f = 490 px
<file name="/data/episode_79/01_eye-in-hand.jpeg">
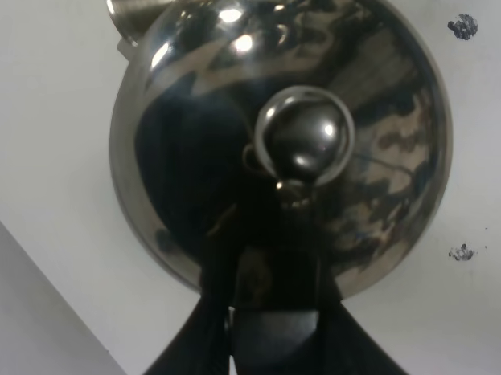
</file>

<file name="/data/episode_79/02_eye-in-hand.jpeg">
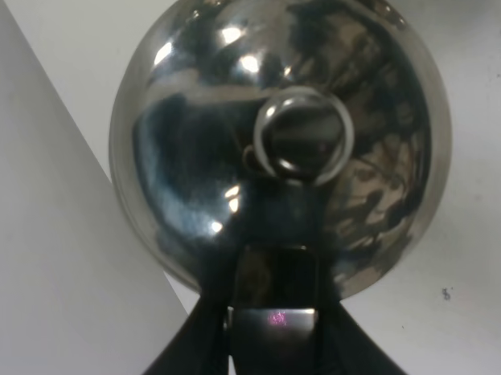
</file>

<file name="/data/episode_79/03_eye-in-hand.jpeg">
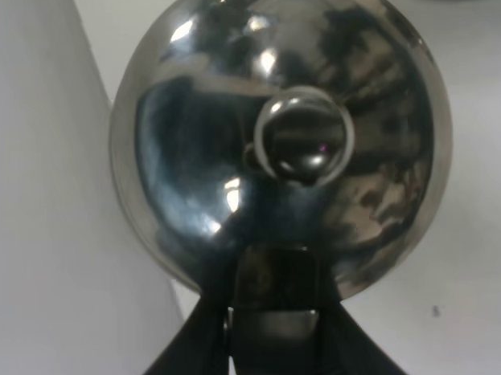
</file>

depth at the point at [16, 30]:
36 cm
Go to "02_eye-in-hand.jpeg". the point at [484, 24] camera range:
16 cm
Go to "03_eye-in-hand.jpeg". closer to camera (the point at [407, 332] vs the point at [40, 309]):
The point at [407, 332]
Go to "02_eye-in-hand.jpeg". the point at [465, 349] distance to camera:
23 cm
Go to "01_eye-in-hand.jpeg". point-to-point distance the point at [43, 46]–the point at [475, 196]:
24 cm
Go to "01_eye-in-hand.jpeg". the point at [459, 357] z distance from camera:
24 cm
